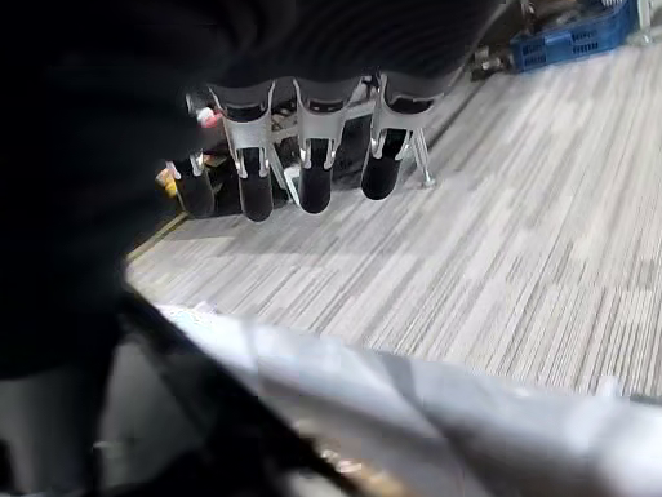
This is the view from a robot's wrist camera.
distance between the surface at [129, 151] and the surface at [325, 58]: 0.036 metres
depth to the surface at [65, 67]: 0.041 metres
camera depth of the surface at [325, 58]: 0.068 metres
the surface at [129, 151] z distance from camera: 0.051 metres
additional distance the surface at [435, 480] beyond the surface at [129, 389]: 0.021 metres
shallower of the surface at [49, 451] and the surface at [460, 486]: The surface at [49, 451]
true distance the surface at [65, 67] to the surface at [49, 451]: 0.065 metres
